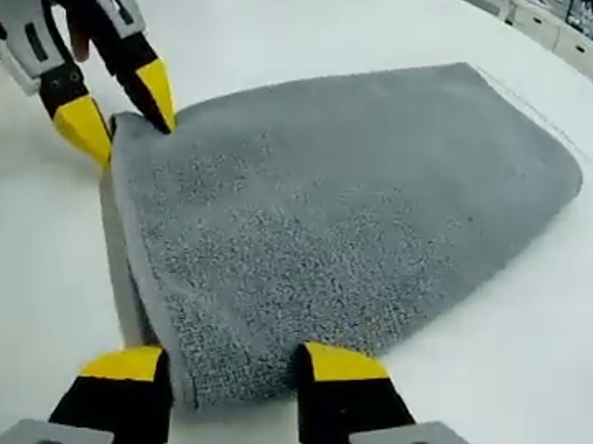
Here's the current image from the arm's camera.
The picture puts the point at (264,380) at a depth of 11.7 cm.
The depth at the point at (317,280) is 14.7 cm.
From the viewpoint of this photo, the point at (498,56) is 47.5 cm away.
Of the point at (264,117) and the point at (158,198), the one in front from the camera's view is the point at (158,198).
